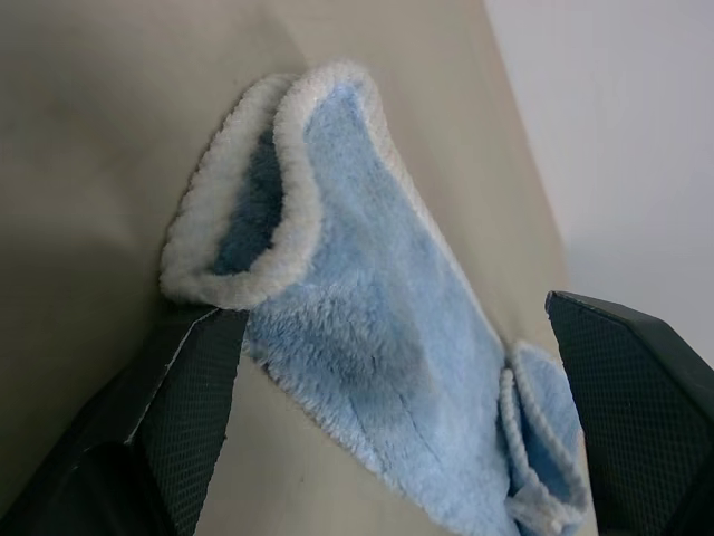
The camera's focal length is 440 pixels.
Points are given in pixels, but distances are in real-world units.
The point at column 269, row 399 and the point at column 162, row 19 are 9 centimetres apart.
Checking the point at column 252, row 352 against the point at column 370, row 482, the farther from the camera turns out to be the point at column 370, row 482.
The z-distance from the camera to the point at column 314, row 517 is 11 centimetres.
